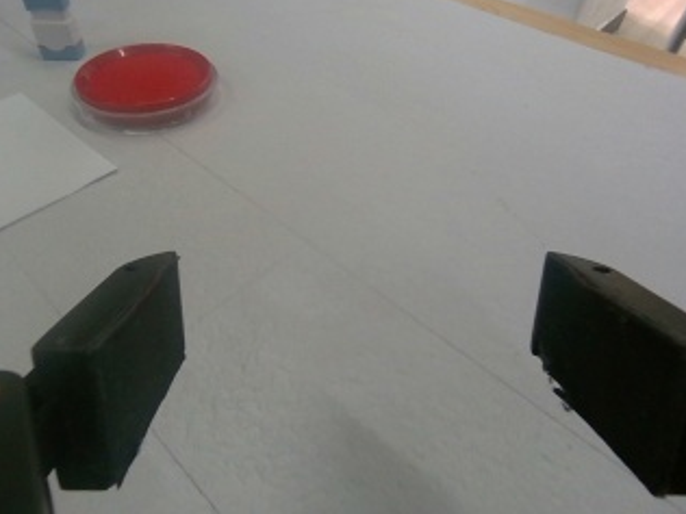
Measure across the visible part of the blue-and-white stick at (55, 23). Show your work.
Real size ~ 2.7 cm
Edge pixels: (32, 32), (73, 18)
Size in the image = sqrt((73 - 32)**2 + (32 - 18)**2) = 43 px
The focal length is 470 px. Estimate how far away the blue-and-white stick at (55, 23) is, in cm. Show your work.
Depth = focal length * real size / size in the image = 470 * 2.7 / 43 = 29.5 cm
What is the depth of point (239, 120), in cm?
26.4
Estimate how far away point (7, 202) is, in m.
0.21
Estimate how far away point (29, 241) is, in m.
0.20
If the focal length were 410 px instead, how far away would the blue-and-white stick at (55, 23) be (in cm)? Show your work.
Depth = focal length * real size / size in the image = 410 * 2.7 / 43 = 25.7 cm
